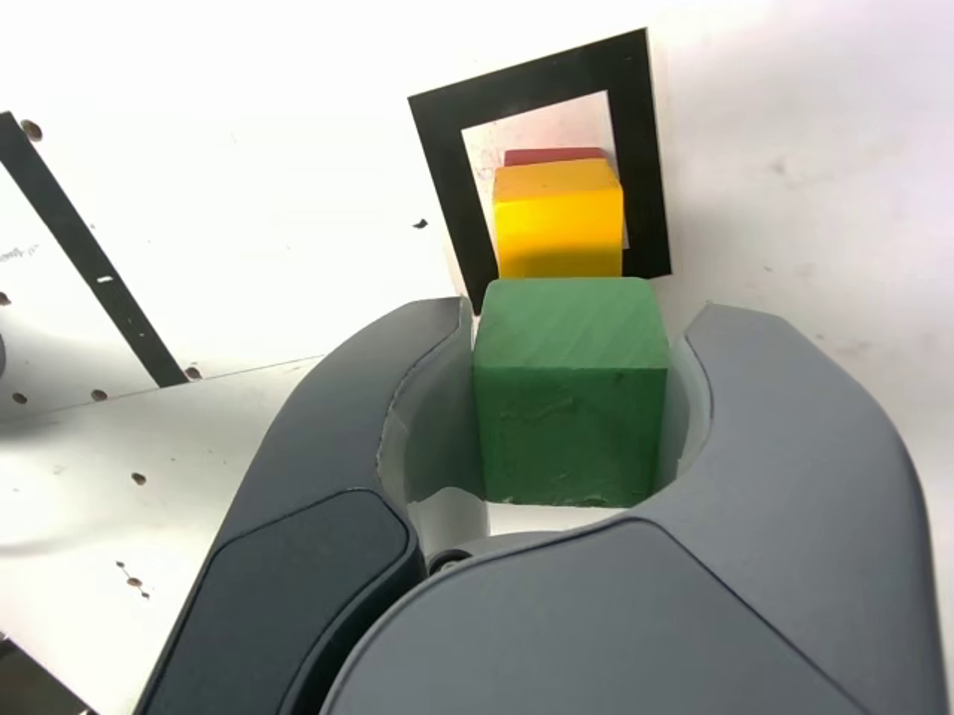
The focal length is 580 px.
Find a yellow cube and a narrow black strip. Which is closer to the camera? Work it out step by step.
Yellow cube: at (558, 209), depth ≈ 17.9 cm
Narrow black strip: at (154, 346), depth ≈ 31.7 cm
Compare the depths: 17.9 < 31.7
Answer: yellow cube
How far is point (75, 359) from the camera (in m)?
0.33
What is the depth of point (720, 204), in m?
0.26
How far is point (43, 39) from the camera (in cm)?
23.7
